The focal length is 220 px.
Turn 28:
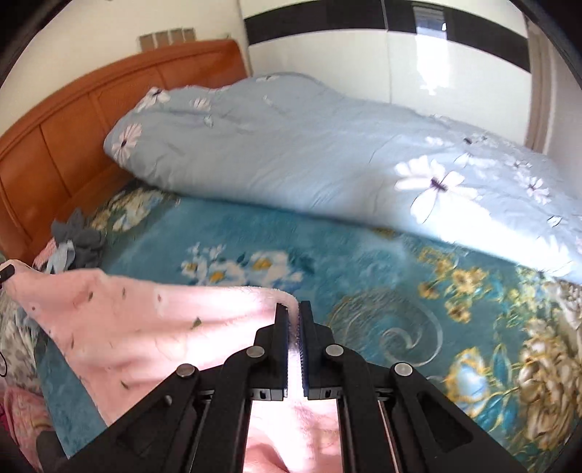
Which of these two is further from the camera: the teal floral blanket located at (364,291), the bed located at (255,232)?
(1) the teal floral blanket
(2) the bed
(2) the bed
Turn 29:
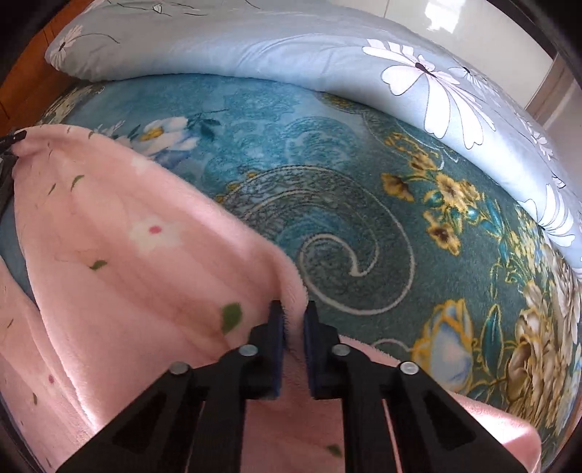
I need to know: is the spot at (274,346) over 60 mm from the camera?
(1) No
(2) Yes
(2) Yes
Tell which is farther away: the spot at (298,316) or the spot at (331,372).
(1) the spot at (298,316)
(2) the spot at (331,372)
(1) the spot at (298,316)
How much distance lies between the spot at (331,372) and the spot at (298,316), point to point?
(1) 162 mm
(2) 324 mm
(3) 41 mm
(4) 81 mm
(3) 41 mm
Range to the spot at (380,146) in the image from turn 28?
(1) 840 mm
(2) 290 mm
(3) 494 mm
(3) 494 mm
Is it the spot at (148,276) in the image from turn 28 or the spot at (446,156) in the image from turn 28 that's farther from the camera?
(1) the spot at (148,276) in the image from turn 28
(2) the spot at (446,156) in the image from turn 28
(2) the spot at (446,156) in the image from turn 28
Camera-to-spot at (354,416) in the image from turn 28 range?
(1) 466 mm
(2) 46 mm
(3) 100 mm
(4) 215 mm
(2) 46 mm
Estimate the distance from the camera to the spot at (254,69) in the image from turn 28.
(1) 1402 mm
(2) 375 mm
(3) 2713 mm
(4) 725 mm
(1) 1402 mm
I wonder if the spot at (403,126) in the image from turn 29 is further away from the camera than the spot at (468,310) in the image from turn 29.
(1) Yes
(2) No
(1) Yes
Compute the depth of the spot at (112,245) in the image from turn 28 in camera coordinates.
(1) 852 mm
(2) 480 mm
(2) 480 mm
